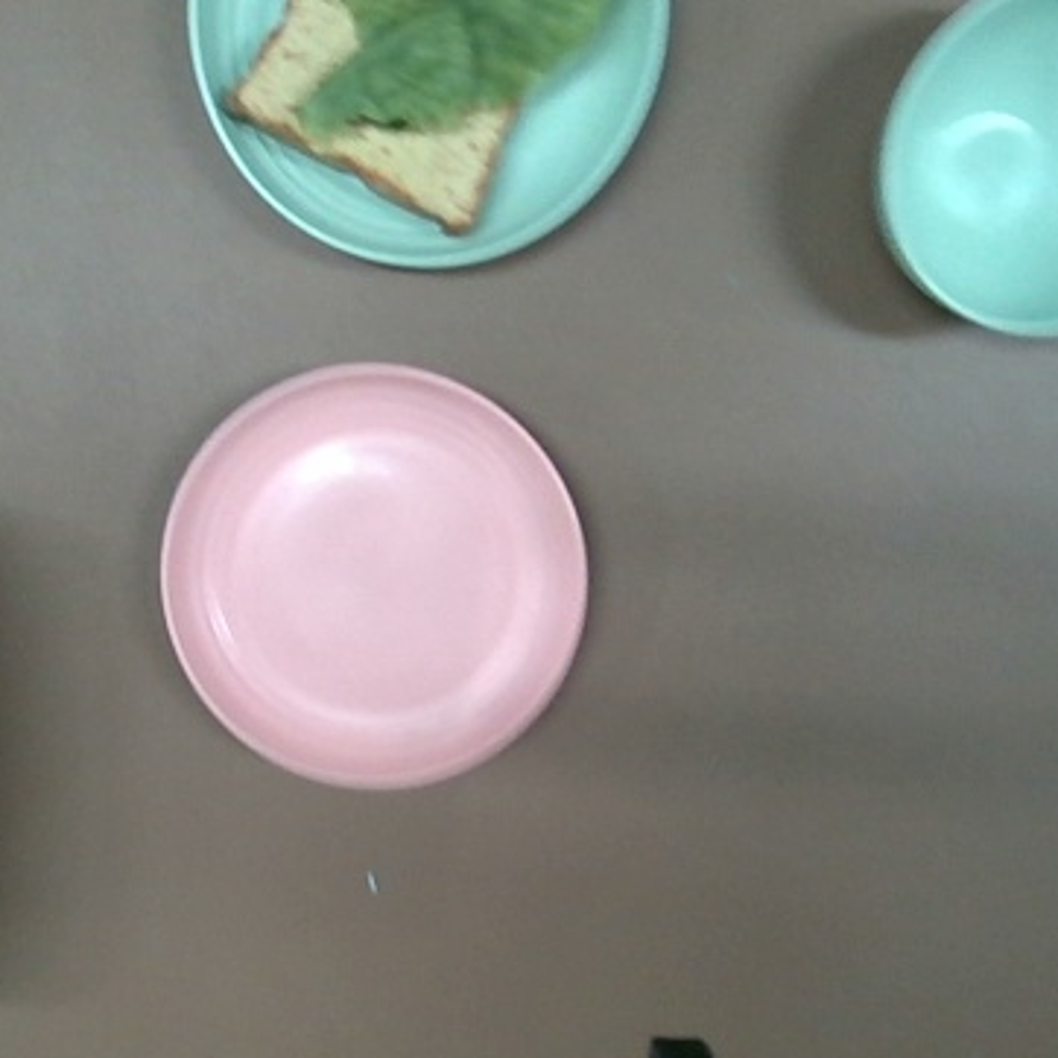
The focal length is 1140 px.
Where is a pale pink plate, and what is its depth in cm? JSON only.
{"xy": [378, 574], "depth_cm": 54.5}
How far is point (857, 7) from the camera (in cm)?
48.1
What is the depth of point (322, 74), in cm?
47.3
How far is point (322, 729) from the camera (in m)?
0.56
